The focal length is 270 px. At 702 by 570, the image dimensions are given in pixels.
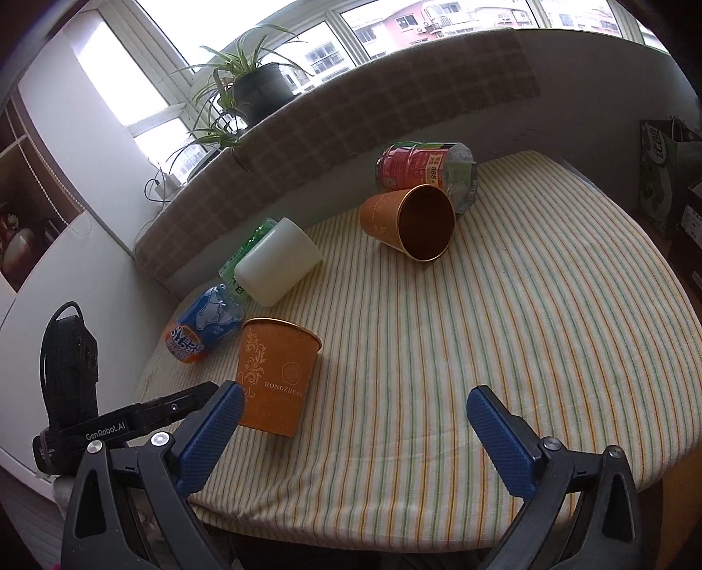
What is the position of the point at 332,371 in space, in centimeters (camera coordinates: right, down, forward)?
(-1.8, 5.7, 22.9)

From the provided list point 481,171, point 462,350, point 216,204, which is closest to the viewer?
point 462,350

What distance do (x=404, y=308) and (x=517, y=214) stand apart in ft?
0.518

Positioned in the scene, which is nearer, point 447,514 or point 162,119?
point 447,514

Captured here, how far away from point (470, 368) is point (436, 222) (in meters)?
0.152

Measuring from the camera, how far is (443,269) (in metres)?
0.238

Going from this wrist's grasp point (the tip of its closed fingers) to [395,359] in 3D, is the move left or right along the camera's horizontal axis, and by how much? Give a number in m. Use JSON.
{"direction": "right", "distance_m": 0.031}

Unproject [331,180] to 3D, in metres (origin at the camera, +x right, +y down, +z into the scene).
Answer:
(-0.035, -0.206, 0.413)

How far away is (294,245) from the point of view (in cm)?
29.9

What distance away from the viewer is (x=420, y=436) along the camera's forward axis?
0.519 feet

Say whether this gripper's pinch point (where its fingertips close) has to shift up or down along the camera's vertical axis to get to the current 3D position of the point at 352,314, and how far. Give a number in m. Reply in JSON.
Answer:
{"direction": "up", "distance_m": 0.028}

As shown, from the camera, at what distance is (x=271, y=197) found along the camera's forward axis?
0.439 m

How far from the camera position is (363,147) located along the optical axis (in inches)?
14.49

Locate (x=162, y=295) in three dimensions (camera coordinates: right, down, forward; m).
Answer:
(-0.528, -0.027, 0.612)

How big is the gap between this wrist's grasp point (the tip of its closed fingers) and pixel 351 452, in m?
0.082

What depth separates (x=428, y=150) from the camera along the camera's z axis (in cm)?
23.6

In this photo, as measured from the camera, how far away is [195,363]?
363 mm

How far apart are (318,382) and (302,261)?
0.479 feet

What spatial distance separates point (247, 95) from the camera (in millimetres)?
384

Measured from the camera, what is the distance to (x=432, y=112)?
0.315m

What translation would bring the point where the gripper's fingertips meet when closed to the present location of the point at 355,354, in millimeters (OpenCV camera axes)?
(1, 6, 99)

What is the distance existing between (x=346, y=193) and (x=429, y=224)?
0.720 feet

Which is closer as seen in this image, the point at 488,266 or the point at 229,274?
the point at 488,266

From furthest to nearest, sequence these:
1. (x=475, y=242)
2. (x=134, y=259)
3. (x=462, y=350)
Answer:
(x=134, y=259)
(x=475, y=242)
(x=462, y=350)

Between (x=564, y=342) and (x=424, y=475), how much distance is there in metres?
0.128

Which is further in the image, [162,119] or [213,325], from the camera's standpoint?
[162,119]

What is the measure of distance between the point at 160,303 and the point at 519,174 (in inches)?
32.42
